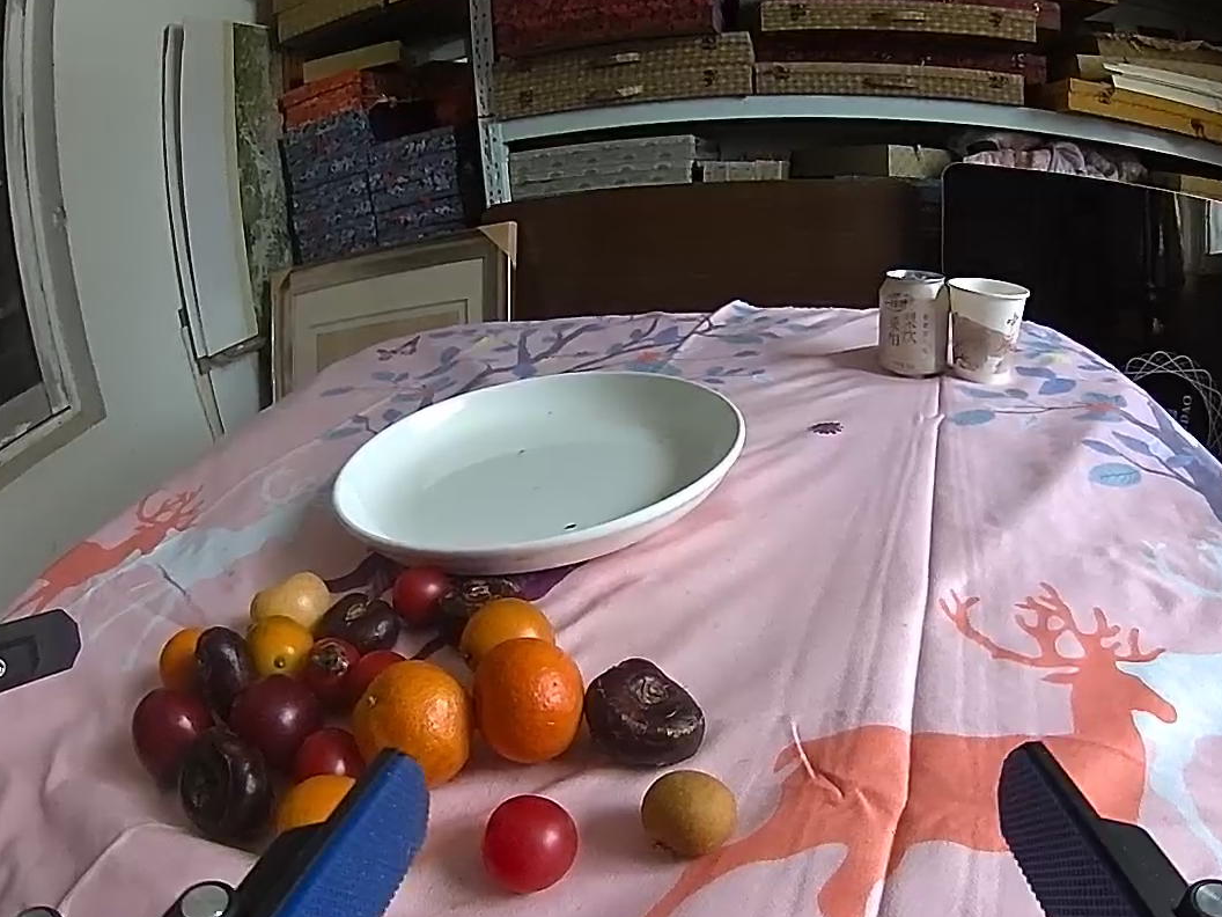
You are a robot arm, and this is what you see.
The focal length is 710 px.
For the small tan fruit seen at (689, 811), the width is 2.9 centimeters.
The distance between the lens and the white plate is 45.3 centimeters.
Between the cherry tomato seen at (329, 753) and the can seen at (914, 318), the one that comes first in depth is the cherry tomato.
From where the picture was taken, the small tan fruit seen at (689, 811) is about 20.7 centimeters away.
